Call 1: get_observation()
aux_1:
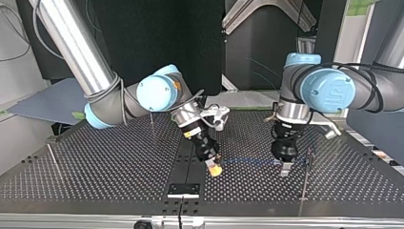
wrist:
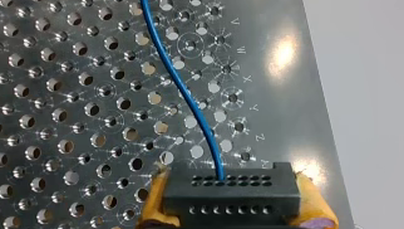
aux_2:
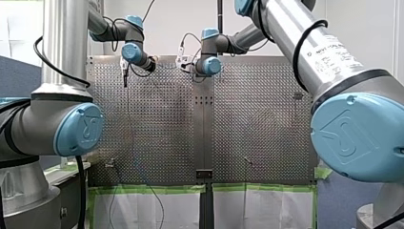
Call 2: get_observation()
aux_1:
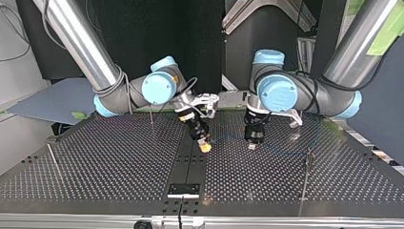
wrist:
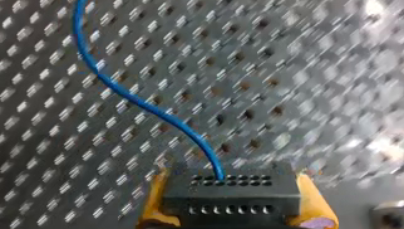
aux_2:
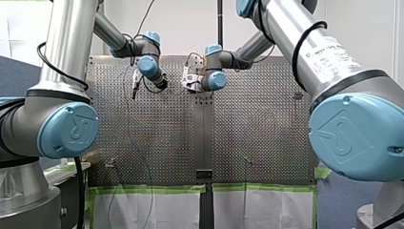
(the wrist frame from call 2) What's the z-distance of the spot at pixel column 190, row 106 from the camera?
about 9.9in
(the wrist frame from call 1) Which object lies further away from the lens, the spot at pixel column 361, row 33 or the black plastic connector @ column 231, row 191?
the spot at pixel column 361, row 33
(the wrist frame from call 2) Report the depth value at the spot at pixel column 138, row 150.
about 10.1in
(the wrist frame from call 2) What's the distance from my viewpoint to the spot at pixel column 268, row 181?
about 4.5in
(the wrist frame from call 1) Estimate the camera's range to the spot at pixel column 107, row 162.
about 9.6in
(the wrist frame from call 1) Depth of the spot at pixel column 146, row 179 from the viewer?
about 9.5in
